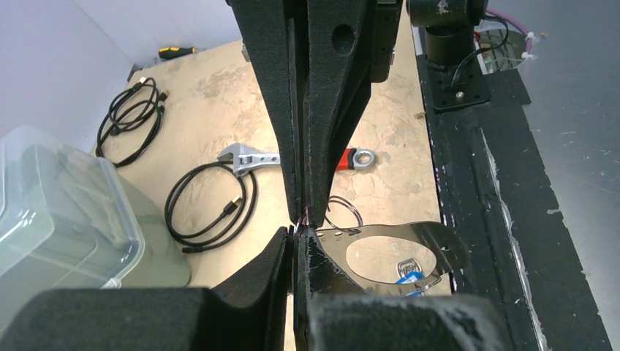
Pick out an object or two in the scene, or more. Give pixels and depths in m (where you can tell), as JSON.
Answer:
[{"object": "keyring", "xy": [357, 214]}, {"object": "red-handled wrench", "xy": [252, 160], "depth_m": 0.492}, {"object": "blue-tagged key", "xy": [410, 277], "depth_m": 0.335}]

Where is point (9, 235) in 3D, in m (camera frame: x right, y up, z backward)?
(-0.255, -0.049, -0.262)

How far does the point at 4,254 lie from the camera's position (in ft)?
0.864

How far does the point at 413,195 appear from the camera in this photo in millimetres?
384

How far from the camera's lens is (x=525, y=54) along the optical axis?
1.390ft

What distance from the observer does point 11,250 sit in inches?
10.41

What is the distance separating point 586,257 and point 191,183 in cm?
52.0

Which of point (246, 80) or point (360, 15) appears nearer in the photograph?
point (360, 15)

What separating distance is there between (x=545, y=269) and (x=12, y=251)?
0.475m

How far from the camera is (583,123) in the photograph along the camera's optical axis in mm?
350

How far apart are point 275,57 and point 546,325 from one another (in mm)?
320

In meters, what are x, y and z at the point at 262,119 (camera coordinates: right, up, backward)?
(-0.090, 0.101, -0.554)

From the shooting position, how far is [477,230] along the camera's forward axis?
334mm

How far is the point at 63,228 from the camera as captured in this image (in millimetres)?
285

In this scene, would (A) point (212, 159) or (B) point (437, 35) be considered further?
(A) point (212, 159)

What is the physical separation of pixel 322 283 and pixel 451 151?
36.0cm

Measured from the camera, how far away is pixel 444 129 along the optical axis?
0.414m

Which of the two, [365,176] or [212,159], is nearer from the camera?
[365,176]
